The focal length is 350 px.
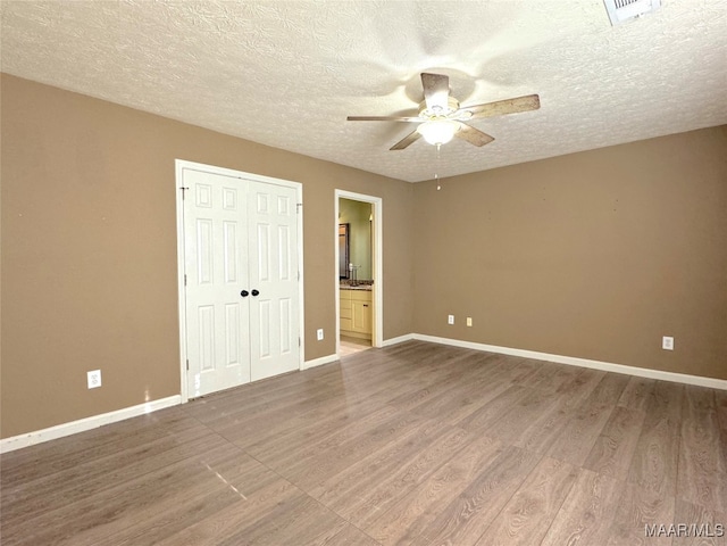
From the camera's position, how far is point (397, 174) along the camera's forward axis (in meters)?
5.19

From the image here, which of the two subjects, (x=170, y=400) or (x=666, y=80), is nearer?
(x=666, y=80)

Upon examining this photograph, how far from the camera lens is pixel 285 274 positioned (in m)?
4.05

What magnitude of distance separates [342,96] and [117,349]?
8.89 feet

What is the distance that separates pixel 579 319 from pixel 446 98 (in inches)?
131

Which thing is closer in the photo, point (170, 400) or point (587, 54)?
point (587, 54)

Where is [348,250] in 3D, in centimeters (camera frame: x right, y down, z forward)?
(-30, -43, 686)

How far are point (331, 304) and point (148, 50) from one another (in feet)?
10.2

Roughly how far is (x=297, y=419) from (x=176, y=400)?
46.8 inches

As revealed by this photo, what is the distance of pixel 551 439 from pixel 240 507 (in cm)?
214

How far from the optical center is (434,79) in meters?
2.12

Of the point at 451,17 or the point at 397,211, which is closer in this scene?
the point at 451,17

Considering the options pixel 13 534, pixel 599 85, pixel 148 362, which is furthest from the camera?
pixel 148 362

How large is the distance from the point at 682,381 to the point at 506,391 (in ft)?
6.24

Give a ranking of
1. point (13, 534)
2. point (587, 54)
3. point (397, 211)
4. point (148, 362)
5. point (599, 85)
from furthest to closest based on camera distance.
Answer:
1. point (397, 211)
2. point (148, 362)
3. point (599, 85)
4. point (587, 54)
5. point (13, 534)

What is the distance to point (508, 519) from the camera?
1785mm

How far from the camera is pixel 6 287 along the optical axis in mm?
2389

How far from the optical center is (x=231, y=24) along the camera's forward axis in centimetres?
189

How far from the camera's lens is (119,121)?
2.85m

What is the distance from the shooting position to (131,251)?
294 cm

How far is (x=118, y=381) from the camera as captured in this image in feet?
9.45

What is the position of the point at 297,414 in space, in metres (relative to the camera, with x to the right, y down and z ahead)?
(-0.56, 1.20, 3.00)

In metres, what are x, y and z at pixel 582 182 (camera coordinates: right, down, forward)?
(2.60, -1.07, 4.19)
